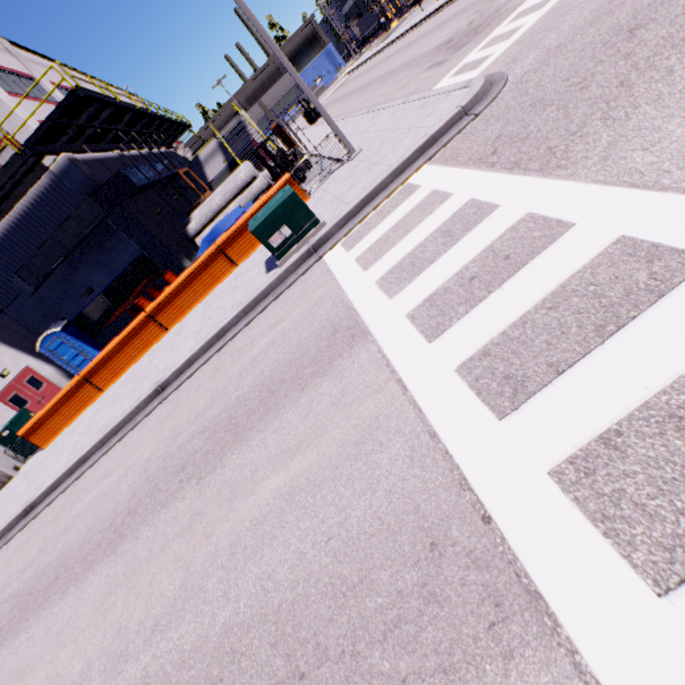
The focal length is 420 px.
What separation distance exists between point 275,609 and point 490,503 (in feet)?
6.61

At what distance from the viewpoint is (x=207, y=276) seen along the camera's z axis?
13.6m

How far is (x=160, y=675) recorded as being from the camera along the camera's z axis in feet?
12.8

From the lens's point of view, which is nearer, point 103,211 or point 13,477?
point 13,477

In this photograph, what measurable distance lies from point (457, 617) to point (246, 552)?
94.3 inches

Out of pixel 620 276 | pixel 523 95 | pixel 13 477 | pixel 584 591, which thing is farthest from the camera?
pixel 13 477

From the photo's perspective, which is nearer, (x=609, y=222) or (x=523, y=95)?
(x=609, y=222)

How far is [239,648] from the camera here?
3513 millimetres

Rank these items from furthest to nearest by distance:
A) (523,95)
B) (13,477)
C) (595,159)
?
(13,477) → (523,95) → (595,159)

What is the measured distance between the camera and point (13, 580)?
841cm

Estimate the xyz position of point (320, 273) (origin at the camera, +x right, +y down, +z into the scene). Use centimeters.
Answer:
(-47, -141, 854)

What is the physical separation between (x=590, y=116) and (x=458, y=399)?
176 inches

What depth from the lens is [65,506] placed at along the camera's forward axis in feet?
31.1

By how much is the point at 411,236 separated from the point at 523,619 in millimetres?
5446

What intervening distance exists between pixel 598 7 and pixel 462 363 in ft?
28.6

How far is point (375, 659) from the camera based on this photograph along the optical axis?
2.75 metres

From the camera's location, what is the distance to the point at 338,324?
6.40 meters

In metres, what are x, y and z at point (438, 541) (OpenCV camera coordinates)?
(0.66, 1.38, 3.00)

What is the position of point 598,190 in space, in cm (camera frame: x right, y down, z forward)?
(263, -158, 443)

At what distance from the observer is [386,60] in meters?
32.3

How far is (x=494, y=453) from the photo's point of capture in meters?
3.18

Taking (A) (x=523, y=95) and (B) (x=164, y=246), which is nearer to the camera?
(A) (x=523, y=95)

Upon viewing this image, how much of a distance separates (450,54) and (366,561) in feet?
57.5
